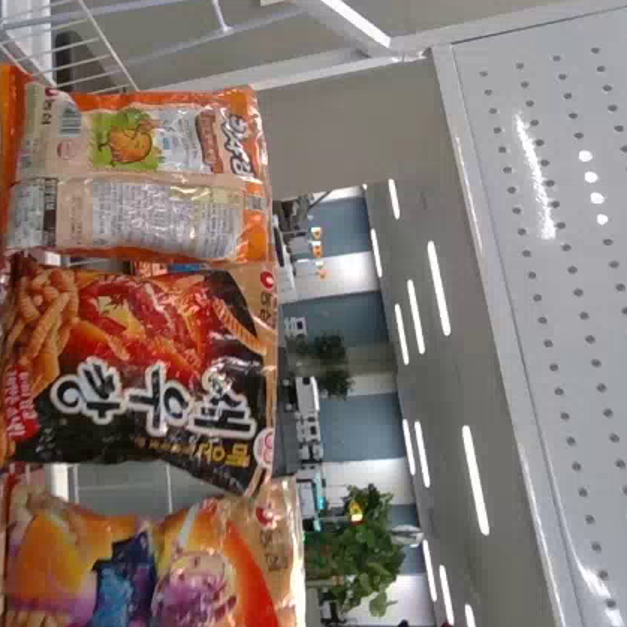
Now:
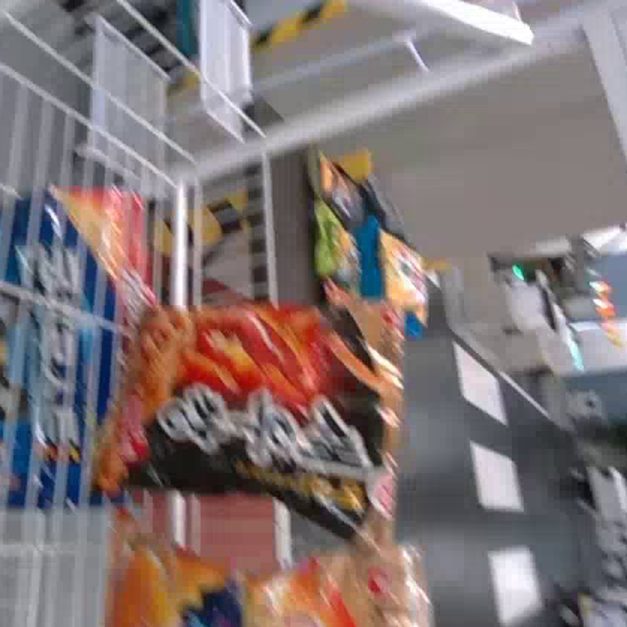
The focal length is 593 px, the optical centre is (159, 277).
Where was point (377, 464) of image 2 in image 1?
[262, 426]
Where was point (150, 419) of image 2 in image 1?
[40, 394]
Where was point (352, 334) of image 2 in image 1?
[235, 299]
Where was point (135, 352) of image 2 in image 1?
[13, 319]
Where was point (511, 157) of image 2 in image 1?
[282, 120]
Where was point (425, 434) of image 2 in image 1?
hidden
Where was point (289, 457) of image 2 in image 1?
[183, 426]
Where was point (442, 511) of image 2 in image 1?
hidden
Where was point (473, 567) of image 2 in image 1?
hidden
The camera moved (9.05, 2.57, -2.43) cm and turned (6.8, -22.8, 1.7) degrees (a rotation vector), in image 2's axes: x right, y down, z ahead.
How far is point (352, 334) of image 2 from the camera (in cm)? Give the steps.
In image 1: (235, 299)
Lens distortion: small
With the camera's turn undone = (235, 299) rotated by (-6.8, 22.8, -1.7) degrees = (508, 373)
Parallax in x = 508 - 352 = 156 px
Pixels from centre = 508 - 159 = 349 px
Depth = (focal length * move right - pixels from centre * move ahead) / parallax = (593 * 9.05 - 349 * (-2.43)) / 156 = (5366.65 - (-848.07)) / 156 = 6214.72 / 156 = 39.8 cm
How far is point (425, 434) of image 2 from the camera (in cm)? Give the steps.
In image 1: hidden, so can't triangulate
Depth: about 436.7 cm
